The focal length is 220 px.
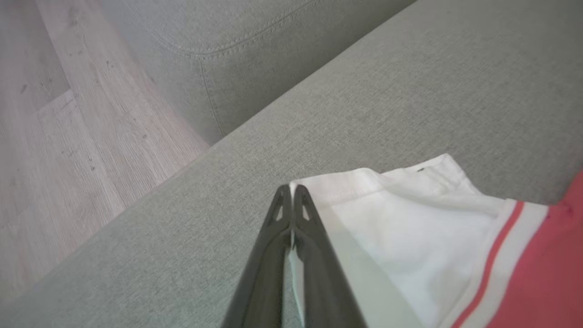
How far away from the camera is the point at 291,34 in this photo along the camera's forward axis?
0.958ft

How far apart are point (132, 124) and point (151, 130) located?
0.226ft

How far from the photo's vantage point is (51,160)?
61.1cm

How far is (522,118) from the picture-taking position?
0.534 feet

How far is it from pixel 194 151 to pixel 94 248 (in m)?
0.442

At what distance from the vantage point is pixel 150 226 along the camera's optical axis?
6.76 inches

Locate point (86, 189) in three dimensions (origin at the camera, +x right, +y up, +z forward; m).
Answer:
(-0.544, -0.043, 0.574)

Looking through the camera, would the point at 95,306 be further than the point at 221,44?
No

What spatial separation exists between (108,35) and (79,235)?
2.324 ft

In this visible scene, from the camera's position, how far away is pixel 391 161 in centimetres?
16.0

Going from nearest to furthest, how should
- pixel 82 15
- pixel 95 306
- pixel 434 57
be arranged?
pixel 95 306 < pixel 434 57 < pixel 82 15

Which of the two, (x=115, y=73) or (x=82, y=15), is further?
(x=82, y=15)

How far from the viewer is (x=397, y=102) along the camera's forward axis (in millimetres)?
181

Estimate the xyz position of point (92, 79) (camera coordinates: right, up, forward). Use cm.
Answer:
(-65.3, 31.1, 70.2)

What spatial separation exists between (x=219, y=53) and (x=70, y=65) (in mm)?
851

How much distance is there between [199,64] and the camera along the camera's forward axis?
0.896ft

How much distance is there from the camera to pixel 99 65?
720 millimetres

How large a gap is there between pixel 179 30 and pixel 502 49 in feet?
1.143

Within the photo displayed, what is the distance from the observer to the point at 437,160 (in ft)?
0.508

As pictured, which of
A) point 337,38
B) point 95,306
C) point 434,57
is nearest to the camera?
point 95,306

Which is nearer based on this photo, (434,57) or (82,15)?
(434,57)

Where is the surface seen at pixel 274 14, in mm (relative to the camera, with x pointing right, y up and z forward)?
(-21, 201, 276)
